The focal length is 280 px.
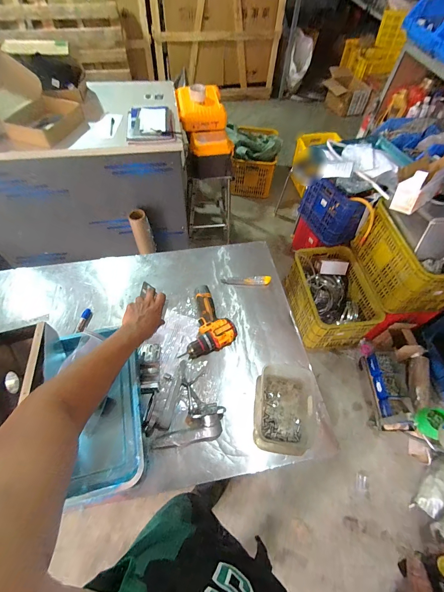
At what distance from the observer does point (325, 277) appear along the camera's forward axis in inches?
68.03

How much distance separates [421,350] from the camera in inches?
59.09

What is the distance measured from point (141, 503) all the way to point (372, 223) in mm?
1792

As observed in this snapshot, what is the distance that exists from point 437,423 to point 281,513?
758mm

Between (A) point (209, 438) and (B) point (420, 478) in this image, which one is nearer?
(A) point (209, 438)

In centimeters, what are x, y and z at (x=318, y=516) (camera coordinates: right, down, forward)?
(42.9, 98.2, 124.7)

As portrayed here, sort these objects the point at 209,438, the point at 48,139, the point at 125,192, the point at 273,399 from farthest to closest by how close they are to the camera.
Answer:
the point at 125,192
the point at 48,139
the point at 273,399
the point at 209,438

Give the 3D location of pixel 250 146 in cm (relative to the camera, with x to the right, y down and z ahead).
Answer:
(21.0, -110.8, 208.3)

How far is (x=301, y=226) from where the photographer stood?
2.019 metres

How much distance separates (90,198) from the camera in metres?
1.512

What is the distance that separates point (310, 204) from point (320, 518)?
1623 mm

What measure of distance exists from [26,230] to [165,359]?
4.494 feet

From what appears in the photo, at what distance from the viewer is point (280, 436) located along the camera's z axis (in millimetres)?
733

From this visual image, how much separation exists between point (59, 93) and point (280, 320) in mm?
1428

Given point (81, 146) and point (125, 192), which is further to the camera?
point (125, 192)

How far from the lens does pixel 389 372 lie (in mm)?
1481

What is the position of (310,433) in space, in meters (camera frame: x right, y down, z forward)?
(0.229, 0.356, 0.724)

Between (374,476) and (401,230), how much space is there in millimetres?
1190

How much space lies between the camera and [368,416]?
1.478 metres

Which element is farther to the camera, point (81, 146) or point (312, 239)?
point (312, 239)

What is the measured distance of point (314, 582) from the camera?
3.694ft

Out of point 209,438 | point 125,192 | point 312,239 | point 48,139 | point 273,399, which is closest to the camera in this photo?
point 209,438

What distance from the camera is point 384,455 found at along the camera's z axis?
1385 mm
